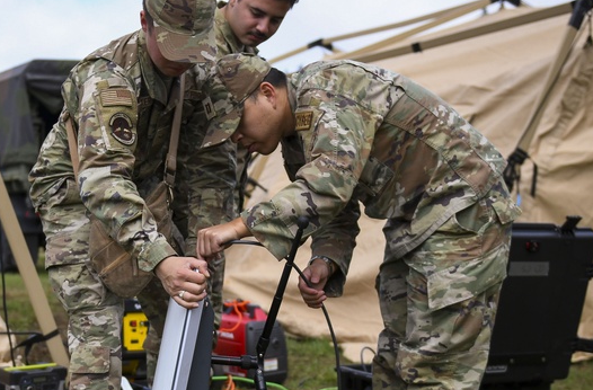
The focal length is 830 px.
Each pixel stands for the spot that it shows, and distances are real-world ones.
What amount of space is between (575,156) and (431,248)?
3.87 metres

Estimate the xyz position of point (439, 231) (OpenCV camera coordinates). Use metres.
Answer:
(0.44, 0.11, 2.63)

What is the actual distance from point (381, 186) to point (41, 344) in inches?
143

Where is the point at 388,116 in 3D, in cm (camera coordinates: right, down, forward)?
(28, -24, 259)

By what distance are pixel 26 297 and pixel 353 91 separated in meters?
6.17

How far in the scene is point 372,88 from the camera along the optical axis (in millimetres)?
2565

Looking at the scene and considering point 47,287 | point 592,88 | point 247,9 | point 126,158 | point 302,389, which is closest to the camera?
point 126,158

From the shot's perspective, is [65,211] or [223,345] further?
[223,345]

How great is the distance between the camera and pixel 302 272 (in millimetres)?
2787

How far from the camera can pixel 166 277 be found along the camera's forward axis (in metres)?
2.25

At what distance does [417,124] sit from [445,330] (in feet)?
2.10

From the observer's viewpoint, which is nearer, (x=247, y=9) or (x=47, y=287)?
(x=247, y=9)

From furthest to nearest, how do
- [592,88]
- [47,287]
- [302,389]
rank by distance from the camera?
[47,287]
[592,88]
[302,389]

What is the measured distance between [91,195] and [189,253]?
0.80 metres

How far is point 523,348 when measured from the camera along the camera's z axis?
3.53 meters

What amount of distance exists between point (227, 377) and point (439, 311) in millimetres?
2152

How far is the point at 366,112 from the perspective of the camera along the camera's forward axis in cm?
251

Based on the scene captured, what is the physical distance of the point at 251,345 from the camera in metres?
4.88

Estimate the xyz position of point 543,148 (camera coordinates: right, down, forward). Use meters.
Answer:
(1.75, -0.33, 6.17)

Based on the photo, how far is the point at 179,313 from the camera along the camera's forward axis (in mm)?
2317

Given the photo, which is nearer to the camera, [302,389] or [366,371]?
[366,371]

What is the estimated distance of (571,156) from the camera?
6.15 metres

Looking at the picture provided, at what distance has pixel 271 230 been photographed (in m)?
2.30
